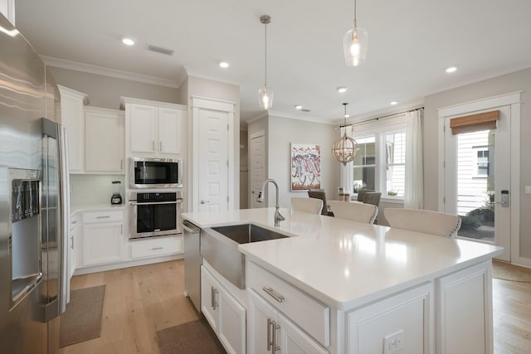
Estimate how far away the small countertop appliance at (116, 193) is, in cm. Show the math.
Edges: (116, 180), (116, 205)
Actual size ~ 37.0 cm
Size in pixels = 205 - 180 = 25 px
Focal length ~ 250 px
Distance = focal length * actual size / size in pixels = 250 * 37.0 / 25 = 370.0 cm
